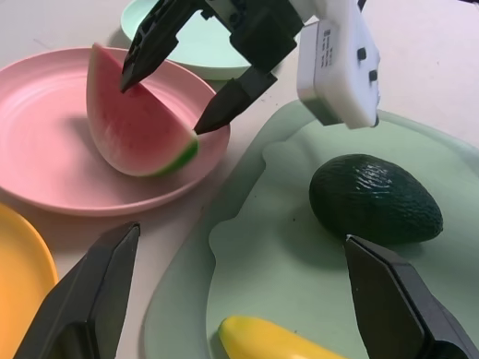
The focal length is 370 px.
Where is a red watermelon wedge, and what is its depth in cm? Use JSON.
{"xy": [139, 136], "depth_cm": 24.9}
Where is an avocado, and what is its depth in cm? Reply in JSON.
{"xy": [363, 196], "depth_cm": 22.6}
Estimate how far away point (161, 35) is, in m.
0.216
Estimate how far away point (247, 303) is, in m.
0.229
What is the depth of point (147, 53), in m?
0.223
